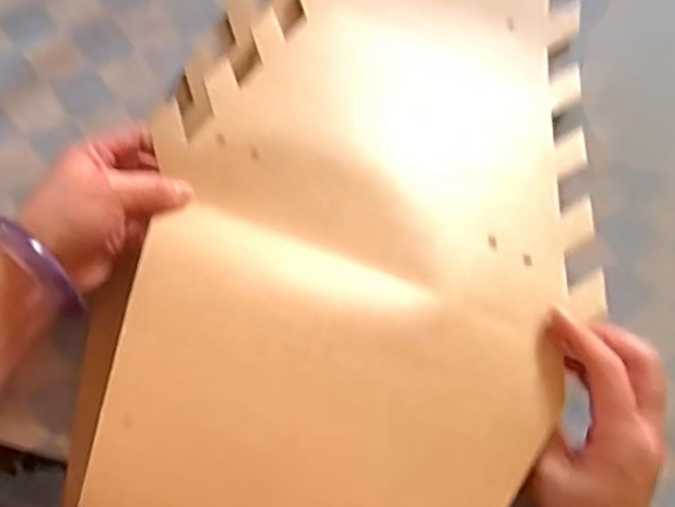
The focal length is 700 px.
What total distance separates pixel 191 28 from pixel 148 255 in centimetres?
18.9

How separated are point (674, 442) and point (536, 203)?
0.590 ft

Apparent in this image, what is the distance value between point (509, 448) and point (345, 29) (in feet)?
0.921

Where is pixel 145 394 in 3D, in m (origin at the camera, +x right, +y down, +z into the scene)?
(-0.099, 0.071, 0.349)

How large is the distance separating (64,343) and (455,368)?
0.236m

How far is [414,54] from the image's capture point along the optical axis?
471 mm

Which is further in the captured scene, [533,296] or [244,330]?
[533,296]

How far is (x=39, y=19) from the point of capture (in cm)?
46.2

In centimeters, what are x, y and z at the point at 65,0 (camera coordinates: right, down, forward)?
(-19.2, -17.8, 46.8)

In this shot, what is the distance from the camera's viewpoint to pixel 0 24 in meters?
0.459

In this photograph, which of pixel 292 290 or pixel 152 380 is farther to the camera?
pixel 292 290

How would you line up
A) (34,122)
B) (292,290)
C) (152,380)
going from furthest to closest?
(34,122) → (292,290) → (152,380)

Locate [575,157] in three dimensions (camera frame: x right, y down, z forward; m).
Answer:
(0.154, -0.064, 0.471)

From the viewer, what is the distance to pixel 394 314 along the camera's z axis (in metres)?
0.388

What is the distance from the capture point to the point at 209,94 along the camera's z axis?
430mm

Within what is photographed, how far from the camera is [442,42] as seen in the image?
483mm

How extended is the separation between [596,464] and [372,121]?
231 millimetres

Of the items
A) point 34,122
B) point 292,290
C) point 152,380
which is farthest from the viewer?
point 34,122

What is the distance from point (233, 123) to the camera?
0.422 m

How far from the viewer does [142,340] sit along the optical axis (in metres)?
0.356

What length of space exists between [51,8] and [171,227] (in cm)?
20.4

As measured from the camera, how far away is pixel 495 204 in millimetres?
432
